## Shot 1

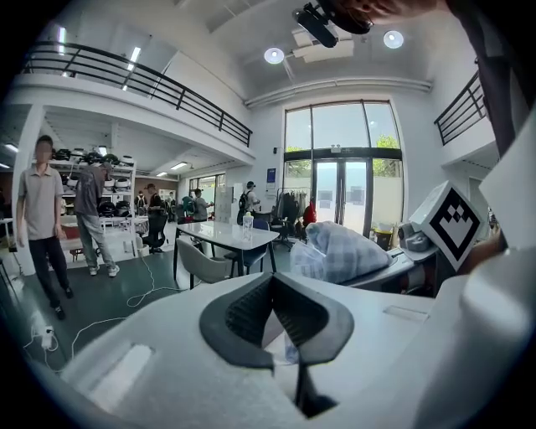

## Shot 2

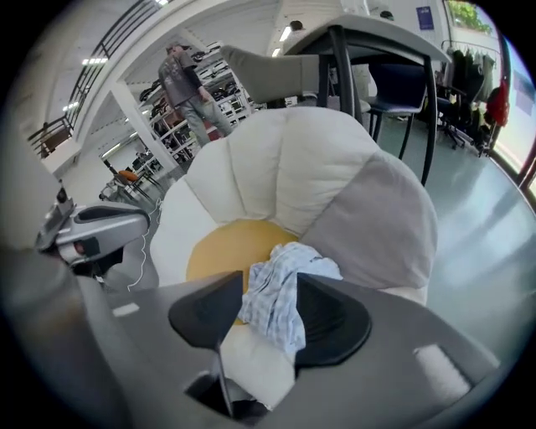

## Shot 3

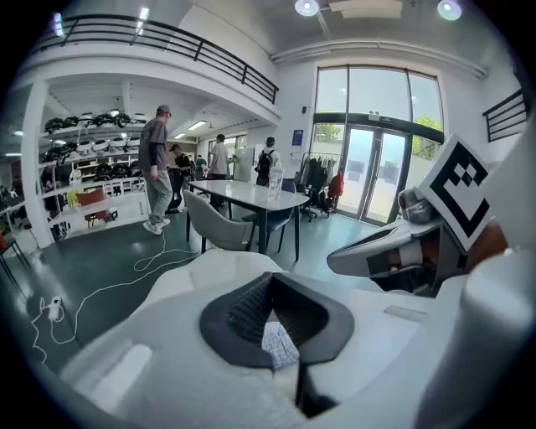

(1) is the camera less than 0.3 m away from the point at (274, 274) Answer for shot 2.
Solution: Yes
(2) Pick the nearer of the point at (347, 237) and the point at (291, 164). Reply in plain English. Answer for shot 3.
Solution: The point at (347, 237) is closer to the camera.
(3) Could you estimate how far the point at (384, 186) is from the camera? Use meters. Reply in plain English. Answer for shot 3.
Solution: Estimated at 2.40 m.
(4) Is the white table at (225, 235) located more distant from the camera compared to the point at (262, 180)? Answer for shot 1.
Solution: No
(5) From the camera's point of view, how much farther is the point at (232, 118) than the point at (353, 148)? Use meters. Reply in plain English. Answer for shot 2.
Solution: 1.81 m.
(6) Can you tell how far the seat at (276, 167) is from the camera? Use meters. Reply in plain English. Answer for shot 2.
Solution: Around 0.34 m.
